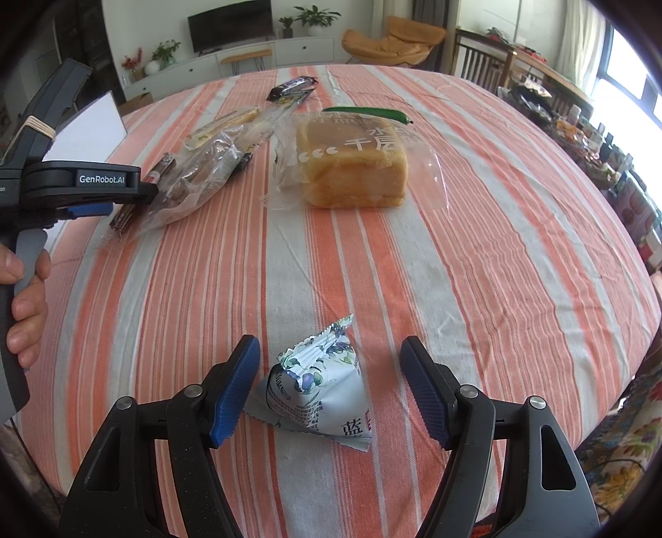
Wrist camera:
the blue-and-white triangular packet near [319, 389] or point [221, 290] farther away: point [221, 290]
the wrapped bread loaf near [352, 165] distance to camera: 13.9 cm
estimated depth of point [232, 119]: 23.8 cm
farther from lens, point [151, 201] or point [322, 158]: point [151, 201]
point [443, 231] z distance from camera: 16.4 cm
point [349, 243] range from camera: 15.8 cm
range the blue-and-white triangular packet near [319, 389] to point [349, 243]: 9.7 cm
